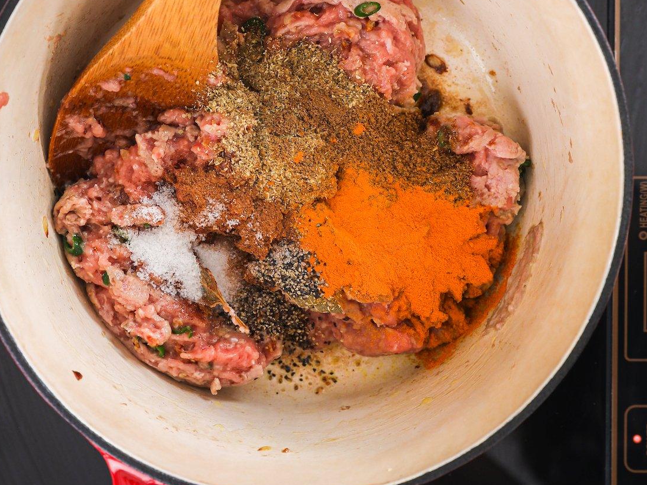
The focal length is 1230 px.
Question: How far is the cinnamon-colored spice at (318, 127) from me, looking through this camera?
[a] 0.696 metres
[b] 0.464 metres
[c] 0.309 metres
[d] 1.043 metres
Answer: b

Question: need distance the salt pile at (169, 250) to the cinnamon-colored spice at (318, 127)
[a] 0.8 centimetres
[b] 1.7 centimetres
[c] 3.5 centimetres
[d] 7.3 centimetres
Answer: d

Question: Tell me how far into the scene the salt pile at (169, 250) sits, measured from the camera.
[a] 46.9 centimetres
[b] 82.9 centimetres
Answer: a

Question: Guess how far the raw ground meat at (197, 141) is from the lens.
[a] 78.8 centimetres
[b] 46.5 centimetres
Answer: b

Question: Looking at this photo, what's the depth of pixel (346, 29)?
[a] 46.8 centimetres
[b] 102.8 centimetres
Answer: a

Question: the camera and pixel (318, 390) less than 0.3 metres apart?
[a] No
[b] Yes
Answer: a

